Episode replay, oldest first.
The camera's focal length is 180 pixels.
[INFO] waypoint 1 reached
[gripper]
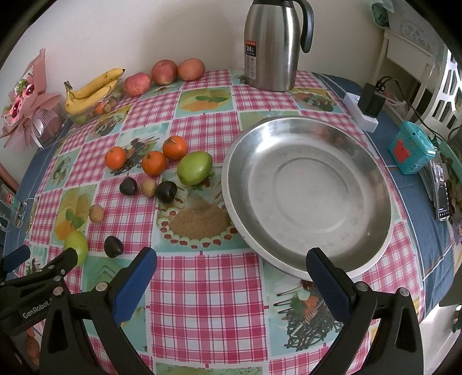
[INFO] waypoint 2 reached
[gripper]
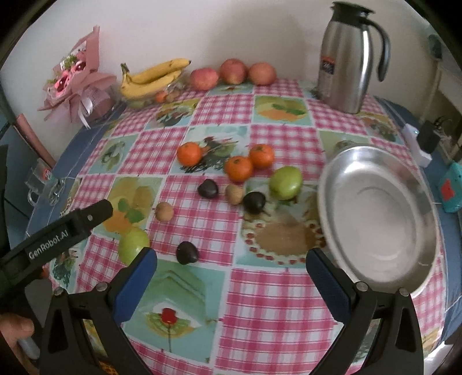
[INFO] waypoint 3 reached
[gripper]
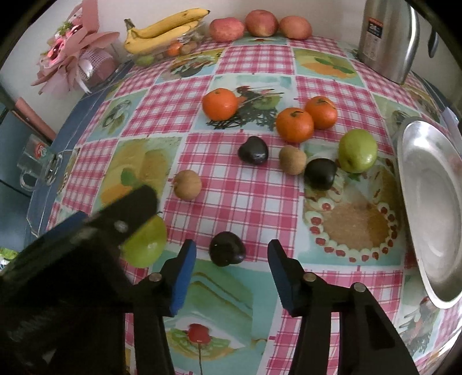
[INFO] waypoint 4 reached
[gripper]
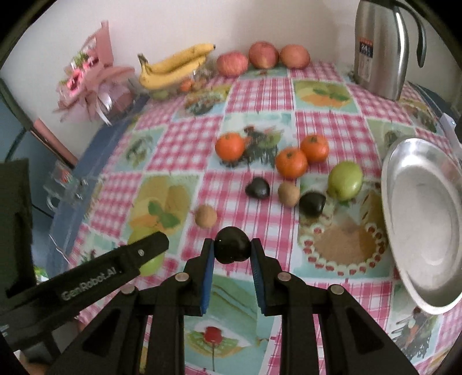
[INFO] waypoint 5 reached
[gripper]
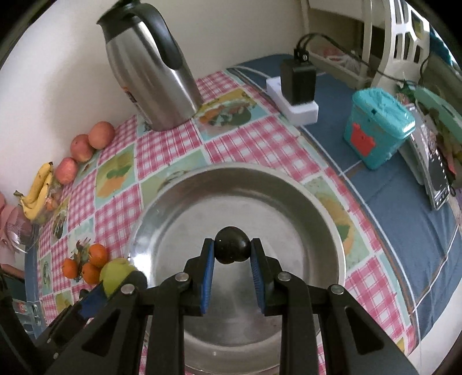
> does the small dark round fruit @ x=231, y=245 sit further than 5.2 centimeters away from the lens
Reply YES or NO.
YES
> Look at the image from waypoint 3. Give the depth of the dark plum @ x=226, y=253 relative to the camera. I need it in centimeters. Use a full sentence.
The photo places the dark plum @ x=226, y=253 at a depth of 12.1 centimeters.
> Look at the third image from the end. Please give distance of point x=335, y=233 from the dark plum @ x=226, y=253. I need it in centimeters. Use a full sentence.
Taking depth into account, point x=335, y=233 and the dark plum @ x=226, y=253 are 9.0 centimeters apart.
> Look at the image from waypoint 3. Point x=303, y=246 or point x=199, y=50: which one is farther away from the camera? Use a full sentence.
In terms of distance to the camera, between point x=303, y=246 and point x=199, y=50 the larger belongs to point x=199, y=50.
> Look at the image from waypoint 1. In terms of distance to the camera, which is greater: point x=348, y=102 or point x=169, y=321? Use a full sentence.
Between point x=348, y=102 and point x=169, y=321, the one lying at greater depth is point x=348, y=102.
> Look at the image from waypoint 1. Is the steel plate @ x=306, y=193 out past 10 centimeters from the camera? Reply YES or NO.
YES
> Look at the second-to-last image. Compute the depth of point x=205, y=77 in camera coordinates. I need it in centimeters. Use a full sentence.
Seen from the camera, point x=205, y=77 lies at a depth of 36.2 centimeters.
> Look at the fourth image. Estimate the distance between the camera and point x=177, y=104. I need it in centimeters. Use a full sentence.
Measured from the camera, point x=177, y=104 is 36.7 centimeters away.
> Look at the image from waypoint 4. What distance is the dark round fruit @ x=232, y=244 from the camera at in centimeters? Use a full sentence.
The camera is separated from the dark round fruit @ x=232, y=244 by 11.3 centimeters.
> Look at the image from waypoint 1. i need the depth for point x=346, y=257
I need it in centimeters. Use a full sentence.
Point x=346, y=257 has a depth from the camera of 16.5 centimeters.
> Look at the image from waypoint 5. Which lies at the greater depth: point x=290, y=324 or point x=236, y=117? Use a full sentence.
Looking at point x=290, y=324 and point x=236, y=117, the one further back is point x=236, y=117.
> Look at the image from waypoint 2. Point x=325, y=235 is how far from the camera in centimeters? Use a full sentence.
The photo places point x=325, y=235 at a depth of 15.9 centimeters.
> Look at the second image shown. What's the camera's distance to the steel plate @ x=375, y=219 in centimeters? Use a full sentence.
The camera sees the steel plate @ x=375, y=219 at a depth of 18.6 centimeters.
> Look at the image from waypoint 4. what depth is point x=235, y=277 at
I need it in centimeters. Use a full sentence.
The distance from the camera to point x=235, y=277 is 17.0 centimeters.
